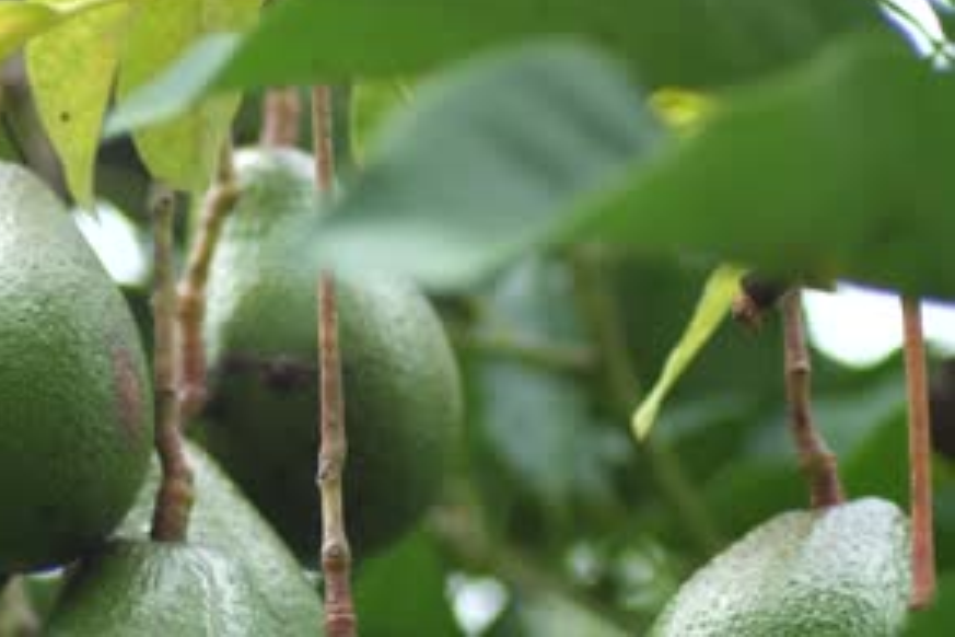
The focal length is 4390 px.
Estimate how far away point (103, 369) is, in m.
1.170
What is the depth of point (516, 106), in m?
0.764
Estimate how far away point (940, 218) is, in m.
0.799
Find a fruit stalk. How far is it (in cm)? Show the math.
Pixel: (169, 379)
Opposite edges: (162, 185), (172, 540)
Size in pixels = √((172 − 162)² + (540 − 185)²) = 355 px
Real size ≈ 9.6 cm
Depth = focal length × real size ÷ size in pixels = 4390 × 9.6 ÷ 355 = 118.7 cm
